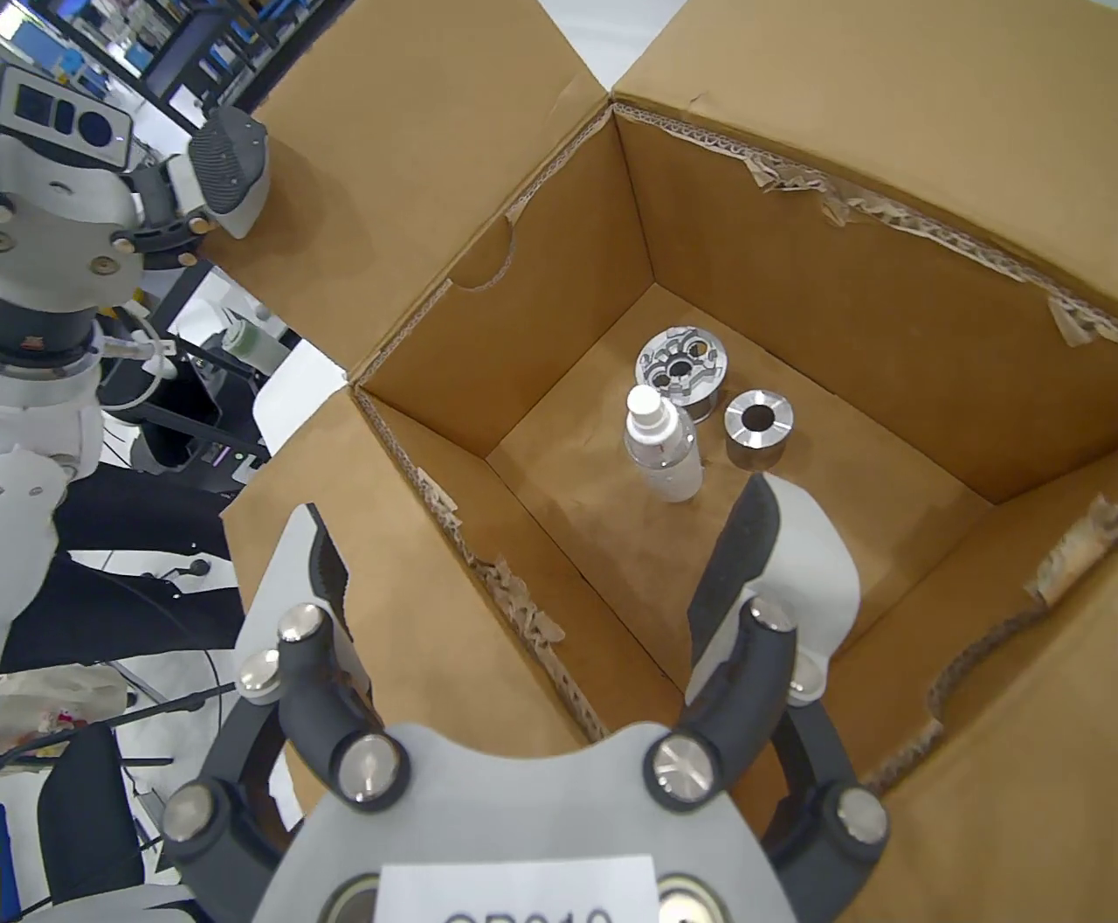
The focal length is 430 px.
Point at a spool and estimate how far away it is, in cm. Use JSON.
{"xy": [758, 418], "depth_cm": 27.7}
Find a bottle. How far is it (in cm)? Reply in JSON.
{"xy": [661, 443], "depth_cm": 22.1}
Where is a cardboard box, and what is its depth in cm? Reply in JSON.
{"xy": [879, 197], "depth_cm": 16.7}
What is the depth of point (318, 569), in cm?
9.3
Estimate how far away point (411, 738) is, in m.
0.065
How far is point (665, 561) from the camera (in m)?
0.314
